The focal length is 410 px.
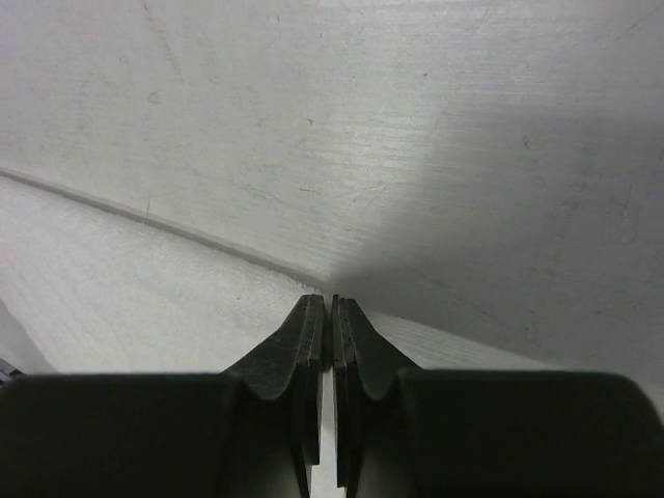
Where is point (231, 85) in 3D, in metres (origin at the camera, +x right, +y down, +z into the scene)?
(-0.031, -0.051, 0.127)

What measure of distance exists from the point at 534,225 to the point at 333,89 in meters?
0.064

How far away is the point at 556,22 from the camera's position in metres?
0.080

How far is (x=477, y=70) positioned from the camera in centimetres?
9.1

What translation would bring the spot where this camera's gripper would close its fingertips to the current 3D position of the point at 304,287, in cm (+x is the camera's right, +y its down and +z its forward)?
(-0.7, -0.3, 1.3)

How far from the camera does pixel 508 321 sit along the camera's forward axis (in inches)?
4.82

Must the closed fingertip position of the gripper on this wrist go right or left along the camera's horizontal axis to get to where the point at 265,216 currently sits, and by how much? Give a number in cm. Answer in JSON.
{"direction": "left", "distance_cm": 2.1}

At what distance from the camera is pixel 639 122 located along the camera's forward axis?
0.082 m

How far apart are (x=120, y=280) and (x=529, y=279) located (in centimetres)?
22.6

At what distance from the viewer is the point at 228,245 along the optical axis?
172 millimetres

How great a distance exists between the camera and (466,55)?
9.1cm

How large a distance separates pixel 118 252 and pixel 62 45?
0.109 m

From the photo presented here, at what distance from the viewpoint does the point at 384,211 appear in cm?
12.4

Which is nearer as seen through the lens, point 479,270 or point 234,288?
point 479,270

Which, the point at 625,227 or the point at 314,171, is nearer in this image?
the point at 625,227

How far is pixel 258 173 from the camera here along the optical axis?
5.57 inches

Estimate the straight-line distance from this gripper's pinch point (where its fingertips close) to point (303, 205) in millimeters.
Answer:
35

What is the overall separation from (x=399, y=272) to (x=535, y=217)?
4.5 centimetres

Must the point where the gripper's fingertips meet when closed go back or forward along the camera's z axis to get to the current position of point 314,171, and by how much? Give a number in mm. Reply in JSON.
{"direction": "back", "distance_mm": 20}

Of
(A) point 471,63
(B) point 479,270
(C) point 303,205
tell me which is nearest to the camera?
(A) point 471,63

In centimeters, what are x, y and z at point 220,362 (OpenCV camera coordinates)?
(-6.4, 6.7, 23.8)

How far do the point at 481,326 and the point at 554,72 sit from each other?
0.249 ft

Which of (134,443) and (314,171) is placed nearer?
(134,443)

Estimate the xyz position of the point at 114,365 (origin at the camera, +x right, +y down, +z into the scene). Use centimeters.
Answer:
(-18.2, 10.0, 34.3)

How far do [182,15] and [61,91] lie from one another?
0.288 feet

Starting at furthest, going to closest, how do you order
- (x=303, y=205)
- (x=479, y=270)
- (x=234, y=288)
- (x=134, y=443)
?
(x=234, y=288) > (x=303, y=205) > (x=479, y=270) > (x=134, y=443)

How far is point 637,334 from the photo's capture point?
10.5cm
